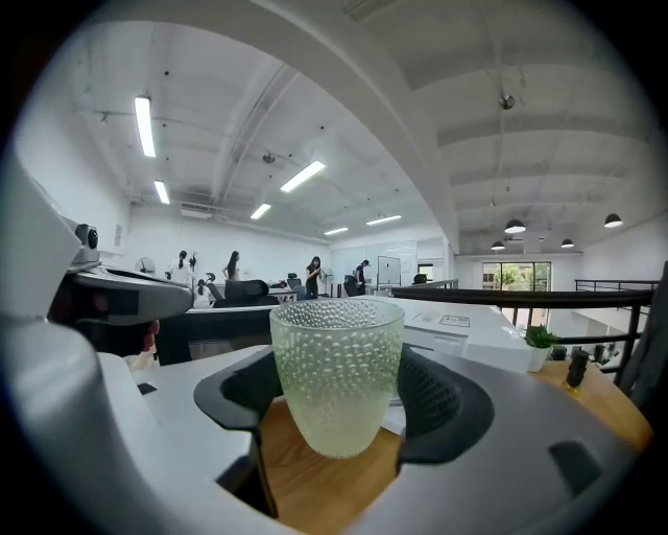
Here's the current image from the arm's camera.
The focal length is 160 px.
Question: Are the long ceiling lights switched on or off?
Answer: Switched on

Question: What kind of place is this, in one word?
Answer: Office

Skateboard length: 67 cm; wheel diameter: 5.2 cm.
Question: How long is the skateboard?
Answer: The skateboard is 67 cm long.

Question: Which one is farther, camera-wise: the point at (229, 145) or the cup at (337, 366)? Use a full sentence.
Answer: Measured from the camera, the farther of the point at (229, 145) and the cup at (337, 366) is the point at (229, 145).

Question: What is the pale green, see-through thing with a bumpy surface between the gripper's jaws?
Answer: It is a dimpled glass cup.

